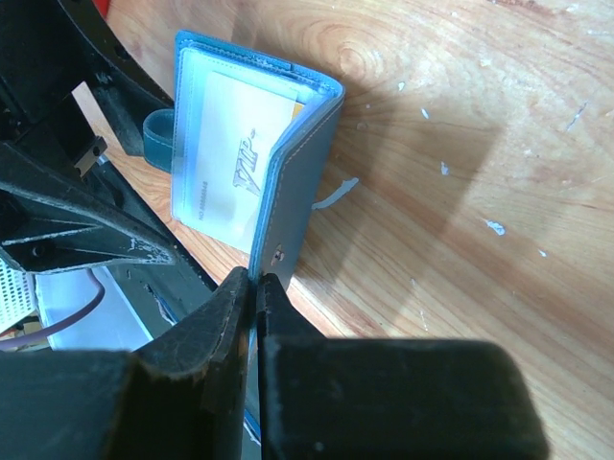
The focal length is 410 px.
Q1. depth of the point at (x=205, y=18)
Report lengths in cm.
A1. 22.9

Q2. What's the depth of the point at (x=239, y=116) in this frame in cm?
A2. 17.8

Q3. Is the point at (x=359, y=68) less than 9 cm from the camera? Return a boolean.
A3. false

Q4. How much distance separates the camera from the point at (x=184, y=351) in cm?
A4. 7.7

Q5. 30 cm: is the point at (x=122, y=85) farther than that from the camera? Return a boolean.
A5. false

